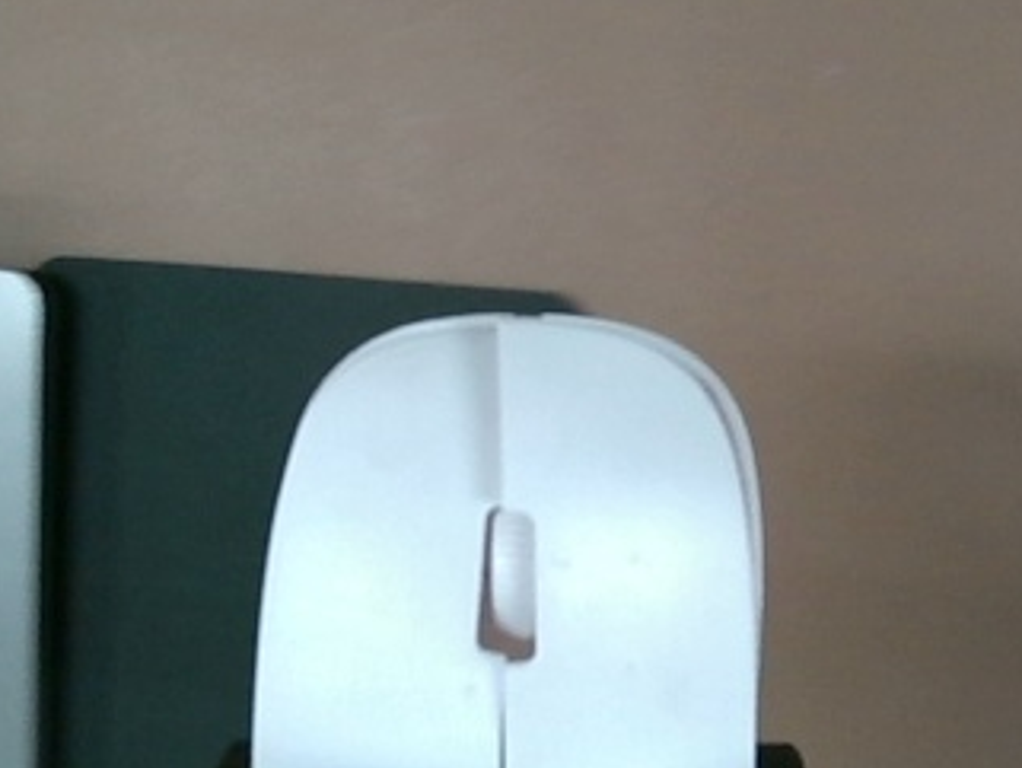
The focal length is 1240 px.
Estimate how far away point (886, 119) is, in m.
0.312
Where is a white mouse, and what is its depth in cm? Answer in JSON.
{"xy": [507, 626], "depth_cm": 13.2}
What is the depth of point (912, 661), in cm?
32.5
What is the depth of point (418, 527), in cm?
13.3
